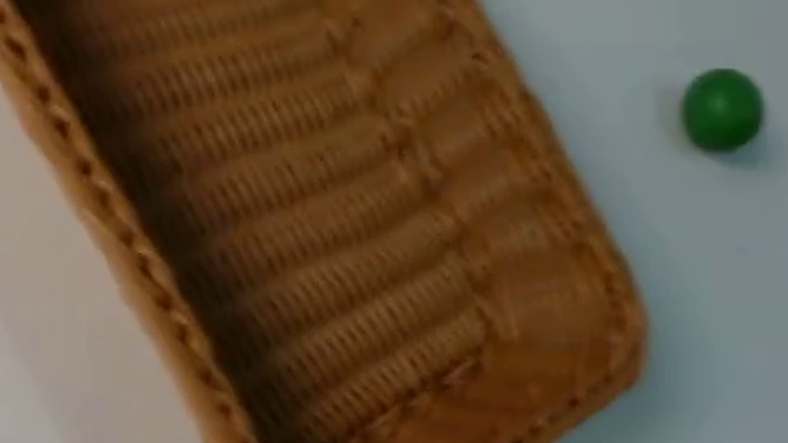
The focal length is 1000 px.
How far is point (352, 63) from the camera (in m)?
0.431
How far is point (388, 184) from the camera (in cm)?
42.6
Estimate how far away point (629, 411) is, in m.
0.471
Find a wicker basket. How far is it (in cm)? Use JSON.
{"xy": [299, 141], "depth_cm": 40.8}
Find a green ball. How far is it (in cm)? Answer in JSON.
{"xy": [721, 109], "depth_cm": 53.6}
